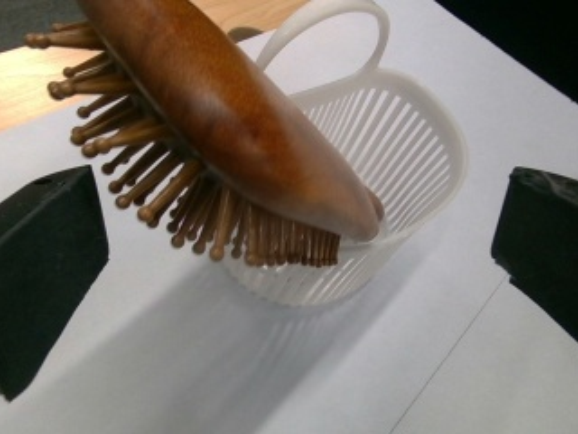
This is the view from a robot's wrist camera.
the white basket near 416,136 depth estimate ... 23.5 centimetres
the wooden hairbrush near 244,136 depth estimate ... 6.3 centimetres
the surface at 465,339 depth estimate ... 25.9 centimetres
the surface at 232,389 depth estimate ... 20.8 centimetres
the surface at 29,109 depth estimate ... 28.7 centimetres
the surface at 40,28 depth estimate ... 113.5 centimetres
